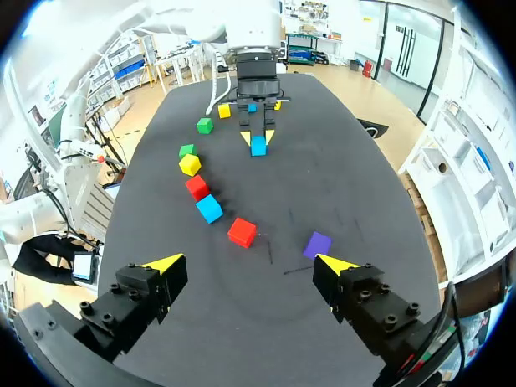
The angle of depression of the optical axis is 56 degrees.
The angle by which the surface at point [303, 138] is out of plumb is 90 degrees.
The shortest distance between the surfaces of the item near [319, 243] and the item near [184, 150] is 0.283m.
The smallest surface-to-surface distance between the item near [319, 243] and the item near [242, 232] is 0.074m.
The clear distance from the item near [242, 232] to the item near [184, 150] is 0.187m.
